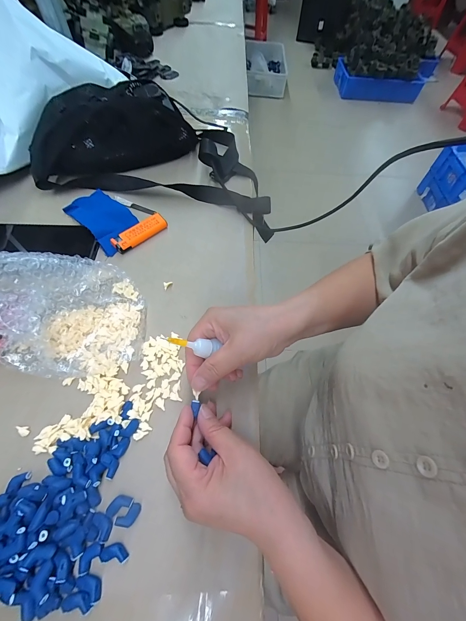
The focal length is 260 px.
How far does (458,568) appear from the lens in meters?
0.142

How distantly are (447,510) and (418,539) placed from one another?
1.08 inches

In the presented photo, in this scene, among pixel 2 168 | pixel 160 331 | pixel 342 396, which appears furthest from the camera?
pixel 2 168

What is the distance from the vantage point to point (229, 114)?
1.923 feet

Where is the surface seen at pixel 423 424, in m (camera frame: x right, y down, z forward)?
(0.127, 0.076, 0.176)

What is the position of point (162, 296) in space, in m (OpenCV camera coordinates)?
(-0.088, -0.018, 0.333)

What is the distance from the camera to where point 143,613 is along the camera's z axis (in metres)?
0.201

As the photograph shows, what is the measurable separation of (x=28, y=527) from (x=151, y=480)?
93mm

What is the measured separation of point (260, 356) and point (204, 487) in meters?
0.109

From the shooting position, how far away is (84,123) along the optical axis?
396 mm

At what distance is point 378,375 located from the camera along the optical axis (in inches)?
8.19

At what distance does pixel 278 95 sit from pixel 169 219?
8.509ft

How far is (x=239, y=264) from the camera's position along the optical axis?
375 mm

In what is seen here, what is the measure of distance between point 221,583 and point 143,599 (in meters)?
0.061

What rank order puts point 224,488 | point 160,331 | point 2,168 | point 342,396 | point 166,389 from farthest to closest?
point 2,168, point 160,331, point 166,389, point 342,396, point 224,488

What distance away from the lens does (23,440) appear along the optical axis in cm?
25.3

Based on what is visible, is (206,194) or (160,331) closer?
(160,331)

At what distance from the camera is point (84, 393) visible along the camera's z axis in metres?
0.275

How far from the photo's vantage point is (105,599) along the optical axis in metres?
0.201

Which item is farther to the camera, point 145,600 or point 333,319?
point 333,319

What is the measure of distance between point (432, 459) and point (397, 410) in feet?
0.110

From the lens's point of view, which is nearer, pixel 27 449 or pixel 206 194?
pixel 27 449

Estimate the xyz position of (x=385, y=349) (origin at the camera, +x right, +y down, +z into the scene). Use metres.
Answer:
(0.122, 0.031, 0.212)
